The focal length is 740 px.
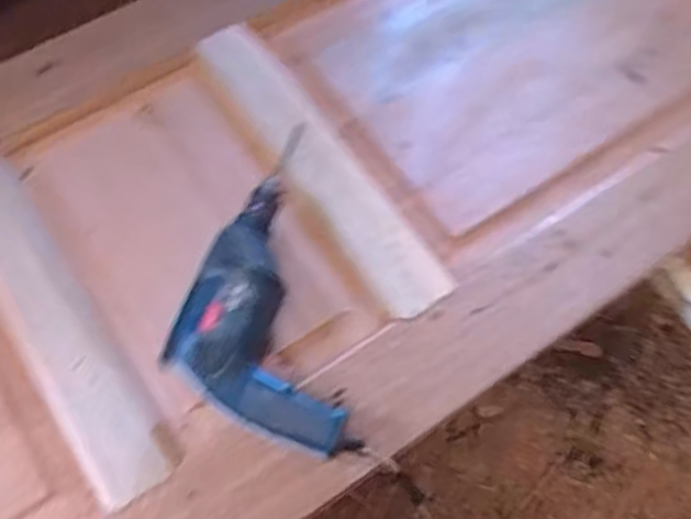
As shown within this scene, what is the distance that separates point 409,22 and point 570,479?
1.002m

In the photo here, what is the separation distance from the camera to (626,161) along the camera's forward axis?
0.792 metres

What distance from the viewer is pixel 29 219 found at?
0.766 metres

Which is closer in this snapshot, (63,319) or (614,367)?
(63,319)

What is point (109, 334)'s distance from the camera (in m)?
0.715

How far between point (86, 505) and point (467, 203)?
1.539 feet

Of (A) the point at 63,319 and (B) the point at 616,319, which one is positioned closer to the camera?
(A) the point at 63,319

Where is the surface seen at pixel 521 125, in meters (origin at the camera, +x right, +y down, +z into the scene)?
(0.199, -0.151, 0.831)

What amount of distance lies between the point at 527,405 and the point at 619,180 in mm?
865

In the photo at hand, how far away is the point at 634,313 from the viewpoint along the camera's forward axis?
1.613 metres

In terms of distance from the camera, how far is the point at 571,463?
1.495 metres

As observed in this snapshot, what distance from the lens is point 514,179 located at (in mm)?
801

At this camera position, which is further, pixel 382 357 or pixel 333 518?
pixel 333 518

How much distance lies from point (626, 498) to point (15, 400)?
1.206 m

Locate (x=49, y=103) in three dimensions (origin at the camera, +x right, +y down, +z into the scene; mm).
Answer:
(-333, -176, 848)

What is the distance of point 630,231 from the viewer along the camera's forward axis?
29.98 inches

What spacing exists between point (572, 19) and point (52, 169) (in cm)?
63.4

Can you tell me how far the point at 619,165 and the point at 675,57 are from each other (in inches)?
7.26

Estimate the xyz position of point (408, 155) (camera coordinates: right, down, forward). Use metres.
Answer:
(0.070, -0.117, 0.830)

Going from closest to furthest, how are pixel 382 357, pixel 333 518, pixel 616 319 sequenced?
pixel 382 357 → pixel 333 518 → pixel 616 319

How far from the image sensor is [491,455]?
1.508m

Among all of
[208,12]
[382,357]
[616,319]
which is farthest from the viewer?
[616,319]

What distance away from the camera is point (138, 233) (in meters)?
0.766
